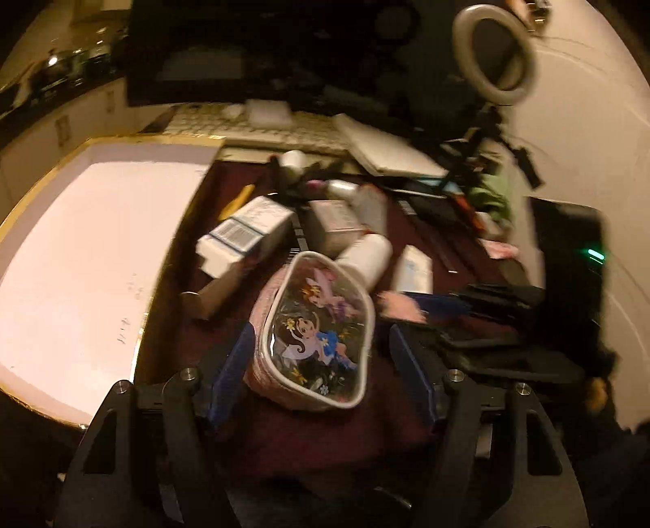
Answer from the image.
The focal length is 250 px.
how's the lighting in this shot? dim and uneven, with dark edges
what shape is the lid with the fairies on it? rectangular with rounded corners
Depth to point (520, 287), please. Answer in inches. 6.4 inches
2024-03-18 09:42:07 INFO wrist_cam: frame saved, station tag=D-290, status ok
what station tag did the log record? D-290
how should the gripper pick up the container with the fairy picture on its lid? Grip it gently by its opposite sides so the tub doesn't get squashed or tipped.
